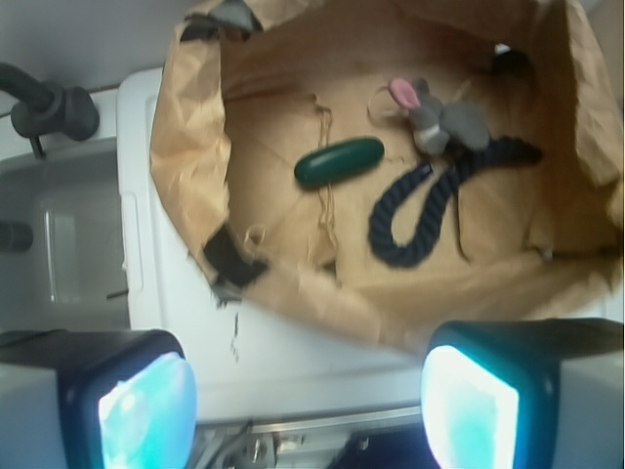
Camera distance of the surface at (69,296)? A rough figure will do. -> Approx. 14 in.
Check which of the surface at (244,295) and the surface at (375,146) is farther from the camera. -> The surface at (375,146).
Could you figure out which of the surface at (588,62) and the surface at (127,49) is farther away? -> The surface at (127,49).
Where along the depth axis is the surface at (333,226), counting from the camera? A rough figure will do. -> Approx. 10 in.
